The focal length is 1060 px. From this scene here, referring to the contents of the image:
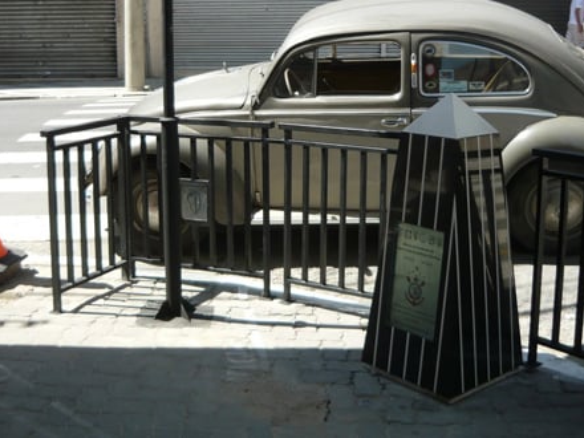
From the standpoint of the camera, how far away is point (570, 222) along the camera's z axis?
7.77 meters

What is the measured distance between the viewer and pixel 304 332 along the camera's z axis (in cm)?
606

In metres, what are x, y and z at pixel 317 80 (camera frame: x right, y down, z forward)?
(0.20, -1.09, 8.35)

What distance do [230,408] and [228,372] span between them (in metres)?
0.45

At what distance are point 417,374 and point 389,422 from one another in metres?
0.40

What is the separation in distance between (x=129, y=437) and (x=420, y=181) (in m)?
1.80

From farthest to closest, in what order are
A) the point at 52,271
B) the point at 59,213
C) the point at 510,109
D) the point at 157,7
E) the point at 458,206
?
the point at 157,7 → the point at 59,213 → the point at 510,109 → the point at 52,271 → the point at 458,206

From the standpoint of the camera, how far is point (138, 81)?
2052cm

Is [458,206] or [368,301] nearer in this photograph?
[458,206]

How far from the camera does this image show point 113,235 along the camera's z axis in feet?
23.2

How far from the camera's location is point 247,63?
22.7m

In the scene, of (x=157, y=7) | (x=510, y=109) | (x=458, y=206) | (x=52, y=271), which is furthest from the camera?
(x=157, y=7)

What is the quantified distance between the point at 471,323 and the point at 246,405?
113 centimetres

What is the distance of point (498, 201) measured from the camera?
5096 millimetres

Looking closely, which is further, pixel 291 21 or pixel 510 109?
pixel 291 21

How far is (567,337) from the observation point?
615cm

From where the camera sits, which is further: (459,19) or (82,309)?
(459,19)

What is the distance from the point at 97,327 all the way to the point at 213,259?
1069mm

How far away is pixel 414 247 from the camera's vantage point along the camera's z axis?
5104mm

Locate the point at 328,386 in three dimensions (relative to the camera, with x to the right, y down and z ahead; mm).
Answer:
(180, 827, 5209)

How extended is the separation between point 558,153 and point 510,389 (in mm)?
1164

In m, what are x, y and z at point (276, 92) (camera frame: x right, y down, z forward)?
(-0.12, -0.96, 7.96)

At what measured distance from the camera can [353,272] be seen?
7.59 m
